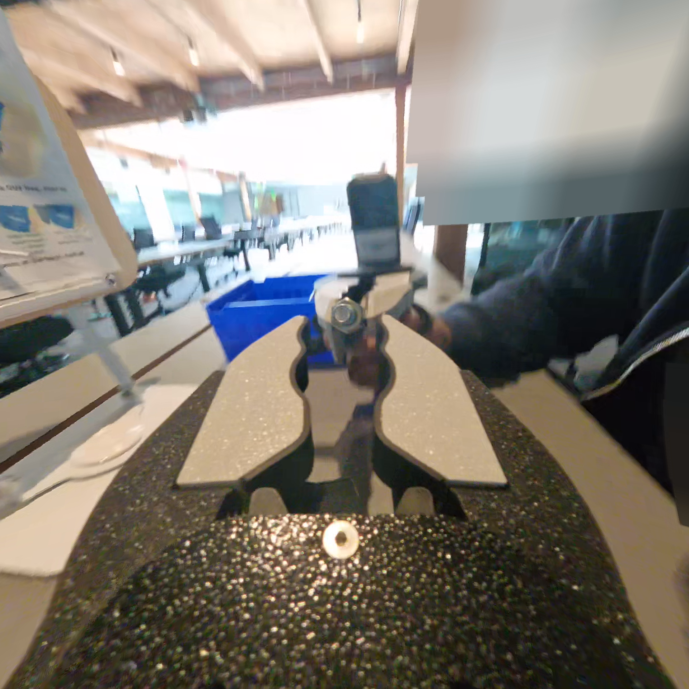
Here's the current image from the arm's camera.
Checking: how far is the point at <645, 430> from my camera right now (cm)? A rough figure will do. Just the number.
26

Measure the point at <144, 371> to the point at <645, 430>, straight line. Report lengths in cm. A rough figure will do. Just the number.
63

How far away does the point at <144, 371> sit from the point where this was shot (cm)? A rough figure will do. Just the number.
47

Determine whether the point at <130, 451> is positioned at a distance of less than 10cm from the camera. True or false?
False

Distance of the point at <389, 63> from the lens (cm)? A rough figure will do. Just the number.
495

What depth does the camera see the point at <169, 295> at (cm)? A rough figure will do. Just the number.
282

